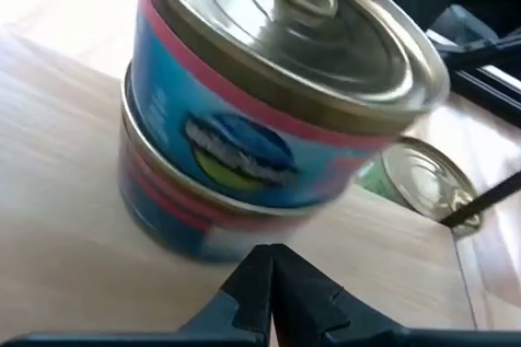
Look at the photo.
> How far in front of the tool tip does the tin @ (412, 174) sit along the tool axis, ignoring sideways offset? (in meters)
Roughly 0.147 meters
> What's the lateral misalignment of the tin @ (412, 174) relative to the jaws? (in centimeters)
11.2 centimeters to the right
